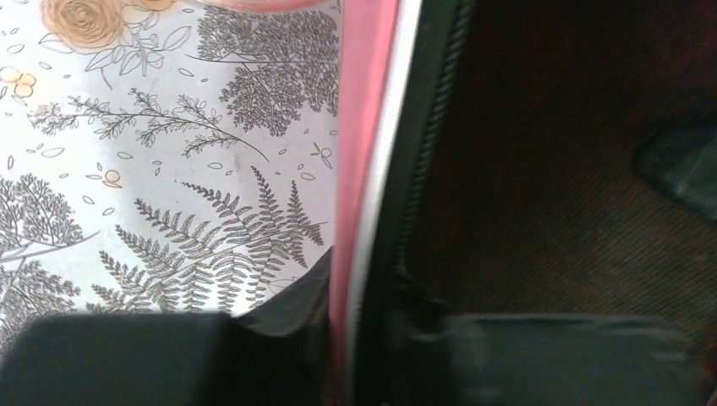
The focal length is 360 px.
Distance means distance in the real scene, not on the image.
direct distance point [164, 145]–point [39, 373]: 219 millimetres.
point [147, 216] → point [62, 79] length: 90 millimetres.
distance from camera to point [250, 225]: 242 millimetres.
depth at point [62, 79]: 205 millimetres.
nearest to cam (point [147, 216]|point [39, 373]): Point [39, 373].
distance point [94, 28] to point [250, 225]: 145 millimetres.
